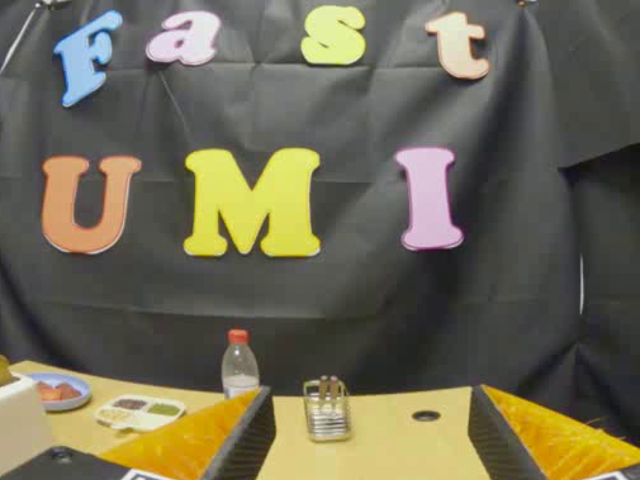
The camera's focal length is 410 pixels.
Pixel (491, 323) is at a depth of 1.008 m.
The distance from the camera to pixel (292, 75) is 1.095 m.
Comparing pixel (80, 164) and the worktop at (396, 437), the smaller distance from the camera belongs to the worktop at (396, 437).
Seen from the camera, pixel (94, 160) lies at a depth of 1.047 m.
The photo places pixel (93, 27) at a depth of 1.062 m.
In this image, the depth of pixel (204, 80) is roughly 1.082 m.
